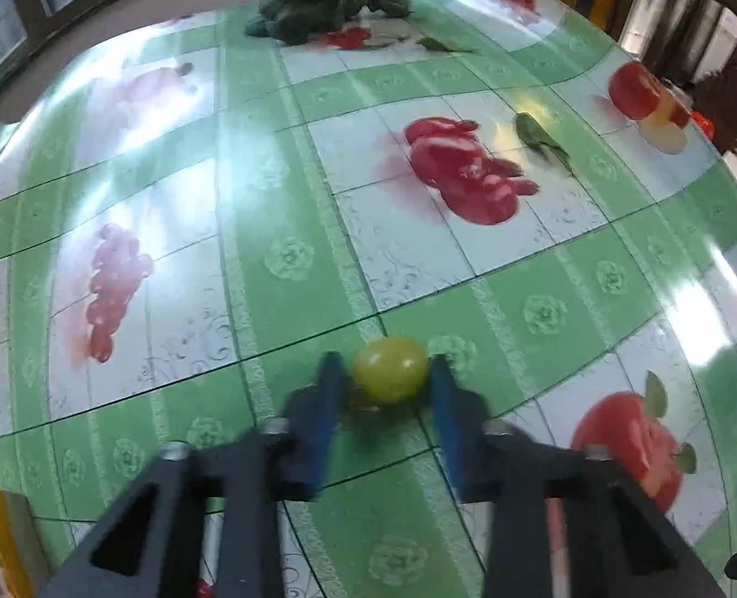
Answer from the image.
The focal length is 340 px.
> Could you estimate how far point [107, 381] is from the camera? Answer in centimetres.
about 12.9 centimeters
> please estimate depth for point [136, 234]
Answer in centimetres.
about 16.4 centimeters
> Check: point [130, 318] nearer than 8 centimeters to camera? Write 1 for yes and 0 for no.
0
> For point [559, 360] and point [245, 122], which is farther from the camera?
point [245, 122]
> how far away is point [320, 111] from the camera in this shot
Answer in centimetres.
about 19.7 centimeters
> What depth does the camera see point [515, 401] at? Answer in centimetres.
about 12.2 centimeters
